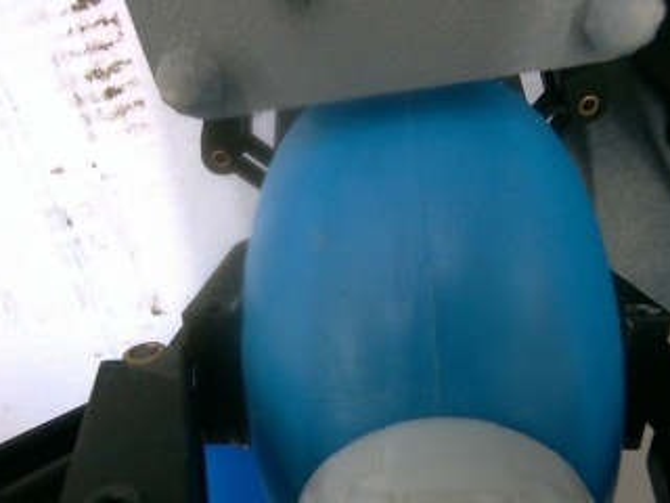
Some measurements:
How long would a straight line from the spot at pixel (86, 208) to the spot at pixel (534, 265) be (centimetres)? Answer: 28.9 cm.
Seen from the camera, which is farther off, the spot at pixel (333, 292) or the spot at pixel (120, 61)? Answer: The spot at pixel (120, 61).
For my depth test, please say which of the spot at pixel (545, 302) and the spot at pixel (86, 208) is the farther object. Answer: The spot at pixel (86, 208).
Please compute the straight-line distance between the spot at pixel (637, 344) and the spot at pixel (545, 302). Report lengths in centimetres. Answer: 2.5 cm.
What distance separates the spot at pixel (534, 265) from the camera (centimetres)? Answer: 6.5 cm.
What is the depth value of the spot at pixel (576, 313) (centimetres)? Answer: 6.5 cm.
